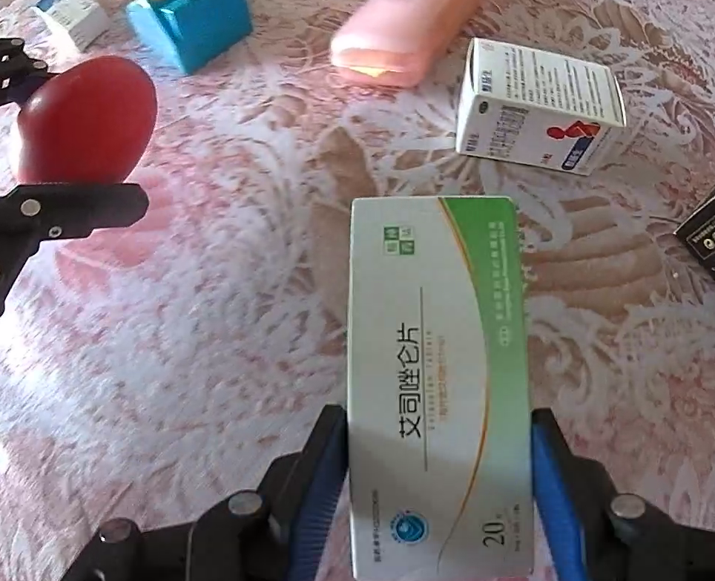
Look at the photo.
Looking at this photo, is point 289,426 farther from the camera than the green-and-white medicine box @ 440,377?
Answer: yes
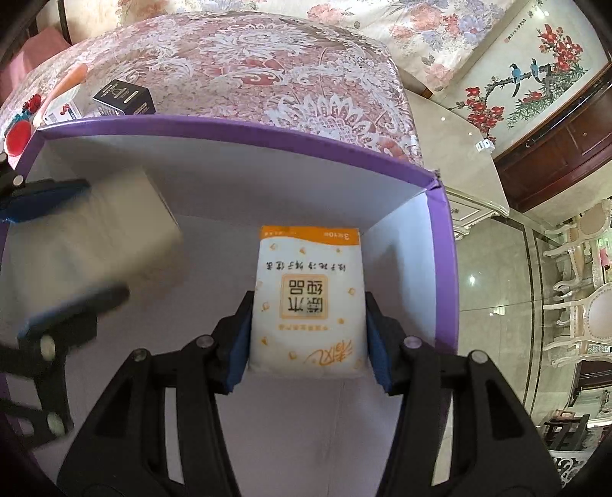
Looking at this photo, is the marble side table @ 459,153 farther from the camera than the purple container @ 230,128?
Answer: yes
